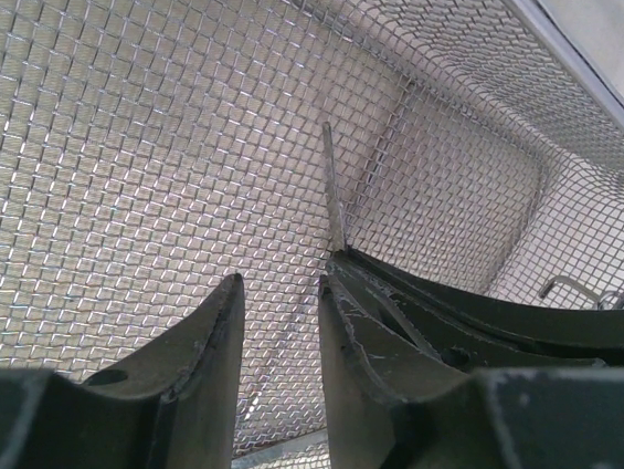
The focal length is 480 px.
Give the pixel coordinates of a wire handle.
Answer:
(577,287)

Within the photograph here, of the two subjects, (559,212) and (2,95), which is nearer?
(2,95)

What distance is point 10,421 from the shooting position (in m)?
0.030

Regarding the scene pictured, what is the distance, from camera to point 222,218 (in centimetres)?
18.0

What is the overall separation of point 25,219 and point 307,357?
0.514 ft

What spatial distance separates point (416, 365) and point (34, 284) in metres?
0.129

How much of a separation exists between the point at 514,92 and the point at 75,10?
0.566 feet

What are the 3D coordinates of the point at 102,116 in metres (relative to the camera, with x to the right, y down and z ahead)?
(-0.063, -0.035, 0.138)

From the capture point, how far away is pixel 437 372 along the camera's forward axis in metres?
0.077

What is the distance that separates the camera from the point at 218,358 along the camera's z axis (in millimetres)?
87

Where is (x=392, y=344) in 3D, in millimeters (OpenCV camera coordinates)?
(15, 21, 91)

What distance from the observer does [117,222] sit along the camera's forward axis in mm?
156

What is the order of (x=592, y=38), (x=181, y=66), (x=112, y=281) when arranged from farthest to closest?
(x=592, y=38) → (x=112, y=281) → (x=181, y=66)

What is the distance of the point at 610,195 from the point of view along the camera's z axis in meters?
0.286

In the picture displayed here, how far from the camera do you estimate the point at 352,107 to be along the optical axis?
0.191 metres

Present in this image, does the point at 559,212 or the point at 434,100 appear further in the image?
the point at 559,212

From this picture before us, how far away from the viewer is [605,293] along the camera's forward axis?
0.290m

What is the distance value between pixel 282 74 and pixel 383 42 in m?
0.046
